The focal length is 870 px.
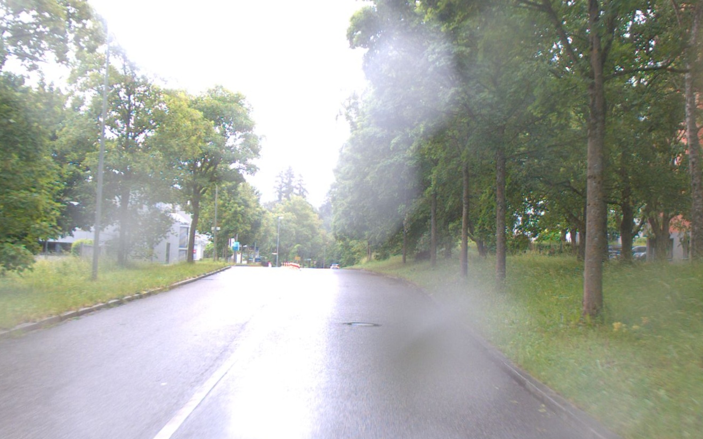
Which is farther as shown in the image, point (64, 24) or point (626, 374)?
point (64, 24)

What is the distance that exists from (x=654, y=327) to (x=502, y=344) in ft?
7.98

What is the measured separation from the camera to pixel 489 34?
1622 cm

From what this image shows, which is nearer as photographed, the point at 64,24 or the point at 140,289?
the point at 64,24

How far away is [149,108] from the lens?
4019 centimetres

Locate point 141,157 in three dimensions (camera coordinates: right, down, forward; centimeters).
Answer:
(-941, -263, 3903)

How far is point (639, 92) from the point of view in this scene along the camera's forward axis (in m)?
28.7

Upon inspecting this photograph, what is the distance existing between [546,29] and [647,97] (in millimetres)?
15134

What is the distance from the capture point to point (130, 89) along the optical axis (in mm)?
40790

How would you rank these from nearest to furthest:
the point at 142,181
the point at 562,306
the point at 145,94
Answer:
the point at 562,306 < the point at 142,181 < the point at 145,94

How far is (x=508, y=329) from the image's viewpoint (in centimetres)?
1360

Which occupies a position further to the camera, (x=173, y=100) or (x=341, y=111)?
(x=341, y=111)

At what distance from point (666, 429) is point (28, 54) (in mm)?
19186

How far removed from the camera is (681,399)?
734 cm

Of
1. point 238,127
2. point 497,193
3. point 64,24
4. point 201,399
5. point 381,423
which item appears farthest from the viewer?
point 238,127

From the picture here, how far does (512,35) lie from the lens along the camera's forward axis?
1656 centimetres

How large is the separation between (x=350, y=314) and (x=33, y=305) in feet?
20.1

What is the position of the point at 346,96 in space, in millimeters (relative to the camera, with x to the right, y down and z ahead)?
(-344, -8739, 64719)

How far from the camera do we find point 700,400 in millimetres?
7462

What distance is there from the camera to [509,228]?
28.3 meters

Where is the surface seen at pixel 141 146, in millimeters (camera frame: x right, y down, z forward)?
(-9899, -3271, 40983)

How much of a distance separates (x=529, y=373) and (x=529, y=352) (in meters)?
0.90

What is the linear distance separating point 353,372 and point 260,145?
42.1 metres
